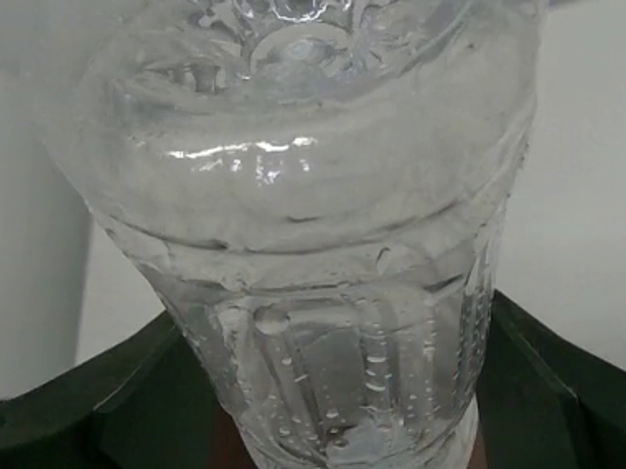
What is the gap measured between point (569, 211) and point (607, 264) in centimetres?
5.6

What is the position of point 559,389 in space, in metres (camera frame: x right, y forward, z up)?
(0.033, 0.085, -0.021)

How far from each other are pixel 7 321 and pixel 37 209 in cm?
17.2

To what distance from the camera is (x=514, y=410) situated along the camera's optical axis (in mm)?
104

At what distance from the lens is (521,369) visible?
98mm

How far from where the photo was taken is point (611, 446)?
0.065m

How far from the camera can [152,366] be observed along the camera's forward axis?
0.098m

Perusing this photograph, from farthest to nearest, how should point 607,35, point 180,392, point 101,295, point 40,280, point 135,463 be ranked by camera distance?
point 40,280
point 101,295
point 607,35
point 180,392
point 135,463

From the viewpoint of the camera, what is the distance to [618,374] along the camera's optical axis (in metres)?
0.089

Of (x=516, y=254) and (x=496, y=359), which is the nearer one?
(x=496, y=359)

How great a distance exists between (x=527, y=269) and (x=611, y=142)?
12.9 cm

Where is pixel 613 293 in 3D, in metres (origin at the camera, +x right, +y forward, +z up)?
(0.242, 0.508, -0.048)

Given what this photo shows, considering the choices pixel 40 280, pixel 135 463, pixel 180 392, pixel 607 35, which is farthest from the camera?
pixel 40 280

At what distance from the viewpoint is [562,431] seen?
8.0 centimetres

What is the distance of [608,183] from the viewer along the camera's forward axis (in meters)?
0.525

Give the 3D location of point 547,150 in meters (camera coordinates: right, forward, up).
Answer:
(0.210, 0.564, 0.075)

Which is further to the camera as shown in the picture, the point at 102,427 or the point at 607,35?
the point at 607,35

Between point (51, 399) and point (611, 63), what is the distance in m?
0.566

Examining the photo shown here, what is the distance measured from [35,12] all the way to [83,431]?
2.790 feet

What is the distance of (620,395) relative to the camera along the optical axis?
82 mm

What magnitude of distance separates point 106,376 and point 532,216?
0.520m

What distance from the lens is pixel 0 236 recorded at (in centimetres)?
97.5

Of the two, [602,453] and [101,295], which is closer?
[602,453]
